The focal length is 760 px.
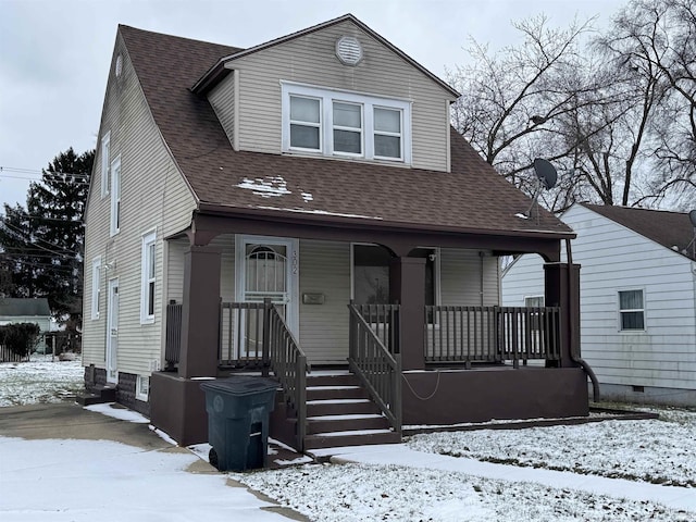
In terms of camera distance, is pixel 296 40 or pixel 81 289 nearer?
pixel 296 40

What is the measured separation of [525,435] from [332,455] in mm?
3043

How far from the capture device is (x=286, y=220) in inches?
430

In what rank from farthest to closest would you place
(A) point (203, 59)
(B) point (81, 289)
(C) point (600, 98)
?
(B) point (81, 289) → (C) point (600, 98) → (A) point (203, 59)

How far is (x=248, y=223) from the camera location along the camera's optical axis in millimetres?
10750

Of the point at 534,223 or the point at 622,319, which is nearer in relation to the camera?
the point at 534,223

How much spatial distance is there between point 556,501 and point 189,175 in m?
6.92

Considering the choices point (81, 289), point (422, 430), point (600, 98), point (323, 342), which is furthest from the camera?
point (81, 289)

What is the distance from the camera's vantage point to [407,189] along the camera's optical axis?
1301cm

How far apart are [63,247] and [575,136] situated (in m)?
39.1

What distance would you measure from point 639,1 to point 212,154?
21.8 meters

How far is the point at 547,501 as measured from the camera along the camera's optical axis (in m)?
6.48

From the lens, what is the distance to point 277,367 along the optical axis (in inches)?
406

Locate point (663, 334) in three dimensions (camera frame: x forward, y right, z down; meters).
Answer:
(15.93, 6.61, 1.54)

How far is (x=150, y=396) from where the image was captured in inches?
479

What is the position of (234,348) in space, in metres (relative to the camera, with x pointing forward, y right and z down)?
(12.00, -1.79, 1.38)

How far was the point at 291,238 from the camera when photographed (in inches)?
479

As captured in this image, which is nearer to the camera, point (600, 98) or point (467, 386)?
point (467, 386)

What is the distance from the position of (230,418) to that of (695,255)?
11060 millimetres

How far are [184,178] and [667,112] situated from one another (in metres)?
22.7

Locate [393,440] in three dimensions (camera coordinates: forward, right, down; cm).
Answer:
(994, 59, 235)

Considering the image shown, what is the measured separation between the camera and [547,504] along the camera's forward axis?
252 inches

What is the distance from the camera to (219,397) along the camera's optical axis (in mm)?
8711
